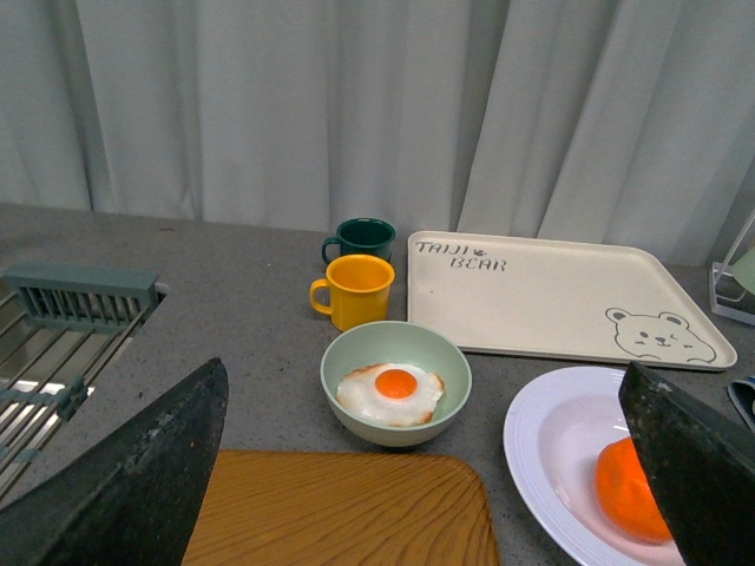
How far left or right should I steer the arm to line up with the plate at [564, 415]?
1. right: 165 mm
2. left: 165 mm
1
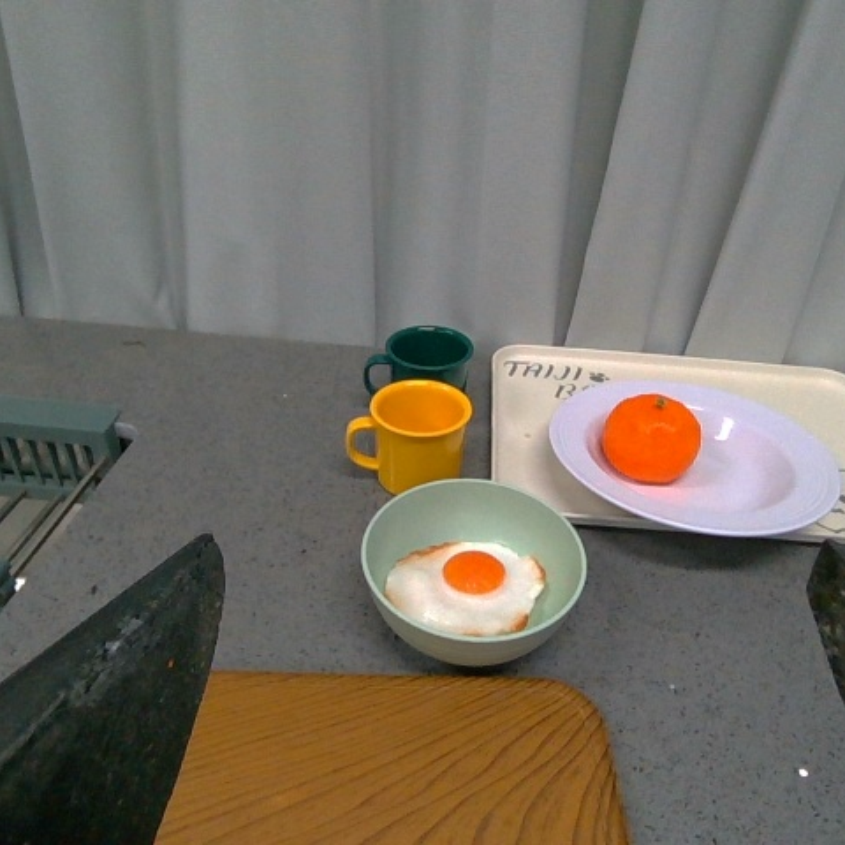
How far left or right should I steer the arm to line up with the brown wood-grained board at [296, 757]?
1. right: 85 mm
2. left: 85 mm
2
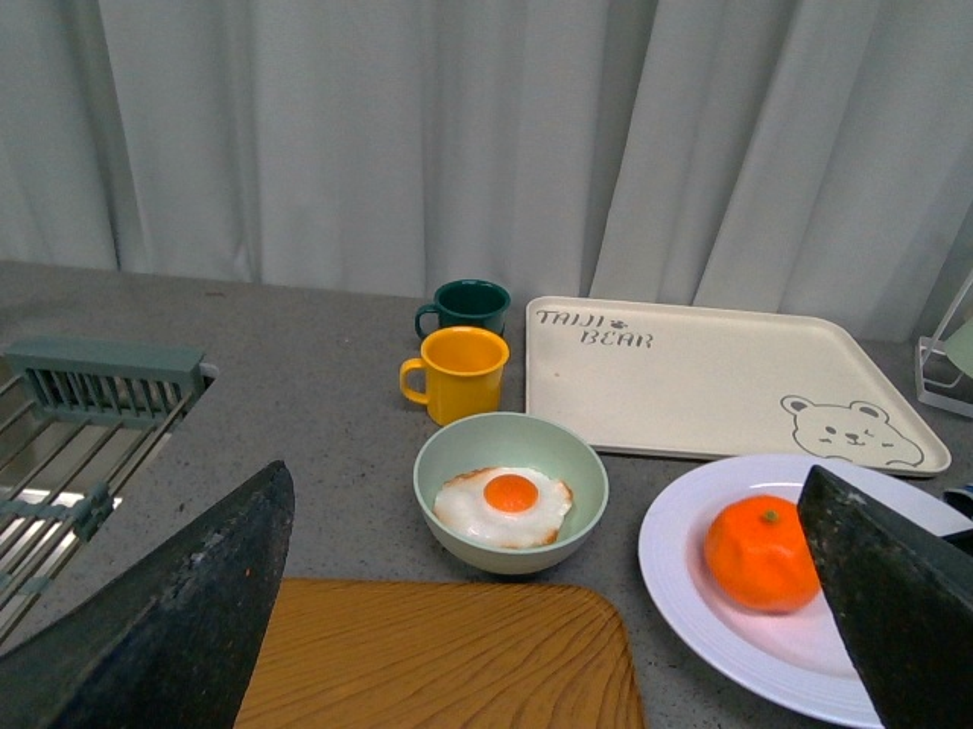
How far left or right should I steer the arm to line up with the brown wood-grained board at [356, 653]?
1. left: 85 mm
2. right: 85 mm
1
